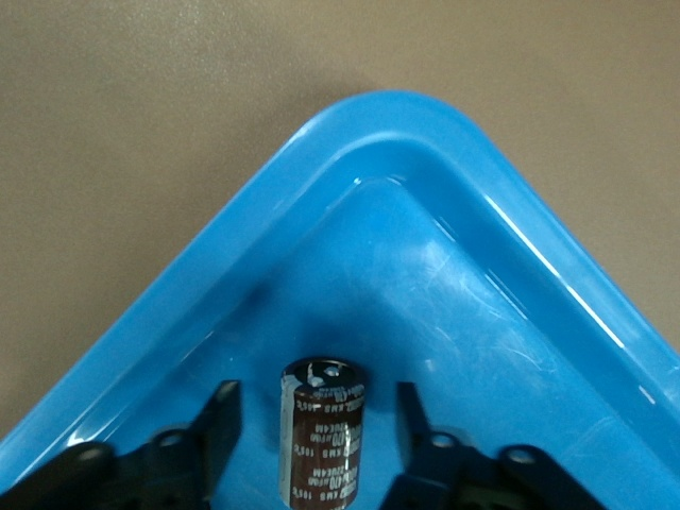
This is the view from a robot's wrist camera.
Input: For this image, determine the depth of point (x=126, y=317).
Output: Looks like 12.2 centimeters.
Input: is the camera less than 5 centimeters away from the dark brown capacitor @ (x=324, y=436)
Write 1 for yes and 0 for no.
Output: 0
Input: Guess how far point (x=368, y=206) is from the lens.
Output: It's about 14.7 centimeters away.
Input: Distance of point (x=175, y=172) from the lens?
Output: Approximately 14.6 centimeters.
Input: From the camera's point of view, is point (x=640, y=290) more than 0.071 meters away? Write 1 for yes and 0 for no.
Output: 1
